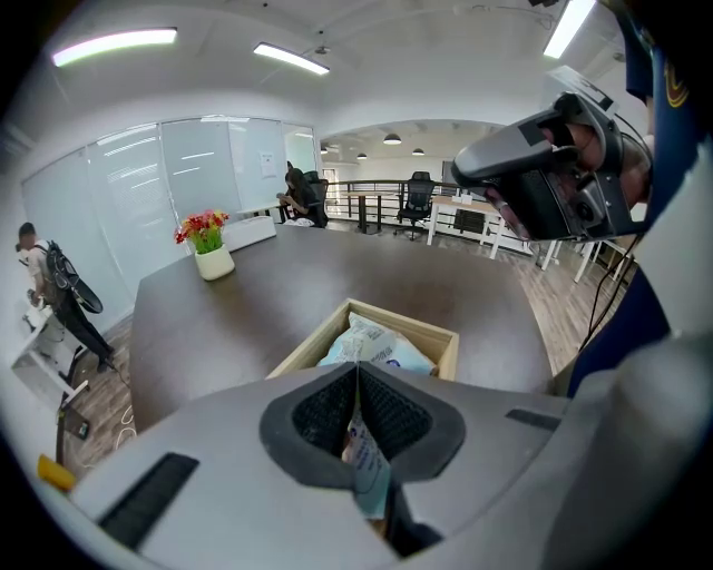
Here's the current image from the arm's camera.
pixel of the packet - (380, 344)
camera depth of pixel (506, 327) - 22 cm
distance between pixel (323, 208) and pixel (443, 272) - 205 cm
